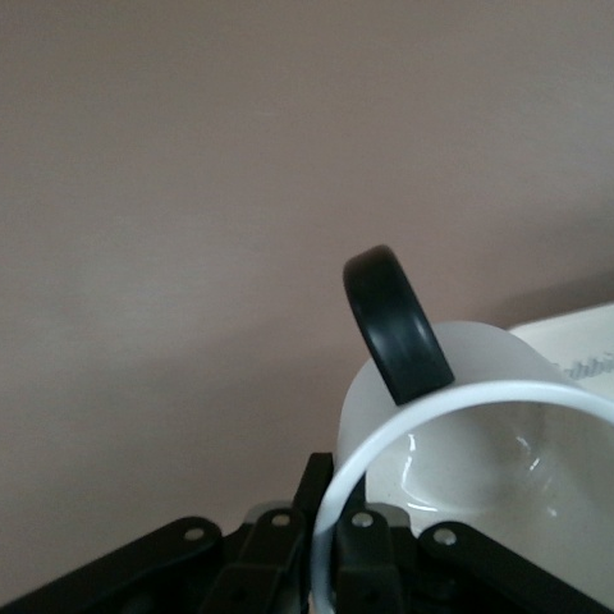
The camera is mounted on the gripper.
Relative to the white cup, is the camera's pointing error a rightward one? no
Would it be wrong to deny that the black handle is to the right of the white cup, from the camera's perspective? no
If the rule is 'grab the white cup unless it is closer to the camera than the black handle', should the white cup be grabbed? yes
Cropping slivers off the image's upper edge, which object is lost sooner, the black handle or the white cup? the black handle
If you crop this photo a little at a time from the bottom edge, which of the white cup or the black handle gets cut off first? the white cup
